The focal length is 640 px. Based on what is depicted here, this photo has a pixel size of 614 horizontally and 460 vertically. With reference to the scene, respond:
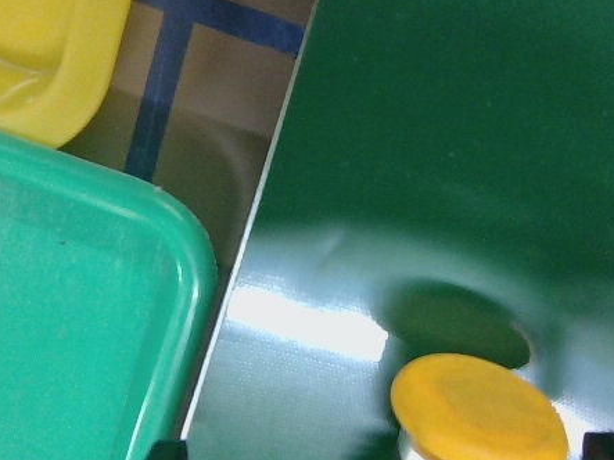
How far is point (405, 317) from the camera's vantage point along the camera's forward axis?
15.0cm

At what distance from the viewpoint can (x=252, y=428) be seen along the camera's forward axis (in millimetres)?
163

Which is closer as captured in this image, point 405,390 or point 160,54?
point 405,390

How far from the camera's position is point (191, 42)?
0.672 feet

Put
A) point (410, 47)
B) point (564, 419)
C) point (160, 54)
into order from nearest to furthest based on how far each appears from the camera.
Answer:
point (410, 47), point (564, 419), point (160, 54)

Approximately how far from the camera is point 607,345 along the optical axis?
14.7 cm

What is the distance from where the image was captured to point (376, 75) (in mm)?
136

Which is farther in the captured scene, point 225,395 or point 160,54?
point 160,54

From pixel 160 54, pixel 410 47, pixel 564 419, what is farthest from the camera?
pixel 160 54

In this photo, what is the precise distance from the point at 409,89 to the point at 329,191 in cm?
2.8

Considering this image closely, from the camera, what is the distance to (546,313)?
5.78 inches

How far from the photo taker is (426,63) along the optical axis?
0.440 feet

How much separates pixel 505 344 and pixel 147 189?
105 mm

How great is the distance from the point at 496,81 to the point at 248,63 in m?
0.095

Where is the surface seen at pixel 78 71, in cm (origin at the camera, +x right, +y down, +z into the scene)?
(-6.4, -4.4, 18.1)

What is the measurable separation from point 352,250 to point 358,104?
0.033 meters

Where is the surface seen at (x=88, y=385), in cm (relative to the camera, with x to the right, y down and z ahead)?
(-7.9, 5.6, 23.7)

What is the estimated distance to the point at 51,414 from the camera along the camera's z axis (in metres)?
0.242

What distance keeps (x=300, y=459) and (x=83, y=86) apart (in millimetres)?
117

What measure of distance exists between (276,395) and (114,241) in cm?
9.0

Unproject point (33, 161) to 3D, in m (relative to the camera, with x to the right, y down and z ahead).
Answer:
(-0.077, -0.019, 0.184)

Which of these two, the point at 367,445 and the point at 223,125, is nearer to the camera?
the point at 367,445

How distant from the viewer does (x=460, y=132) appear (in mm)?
137
